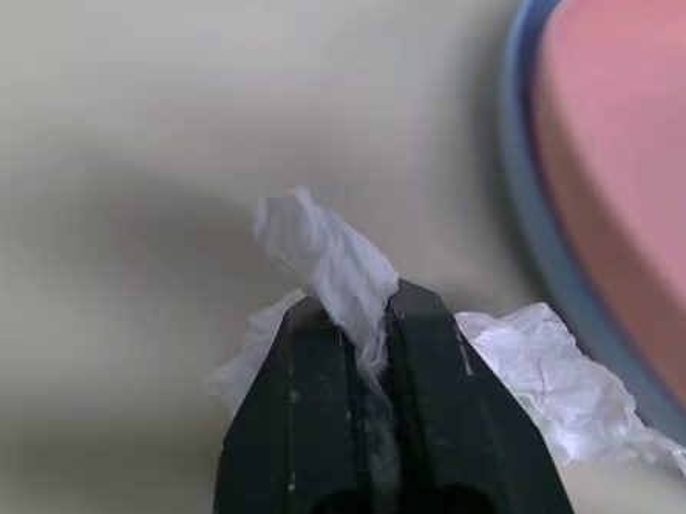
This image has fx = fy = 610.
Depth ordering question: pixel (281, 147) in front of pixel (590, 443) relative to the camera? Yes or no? No
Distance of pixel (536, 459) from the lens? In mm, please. 61 mm
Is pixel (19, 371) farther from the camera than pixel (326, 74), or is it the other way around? Pixel (326, 74)
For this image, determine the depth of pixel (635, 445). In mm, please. 107 mm
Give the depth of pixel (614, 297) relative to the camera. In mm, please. 127 mm
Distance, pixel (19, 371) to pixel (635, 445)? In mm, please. 109 mm
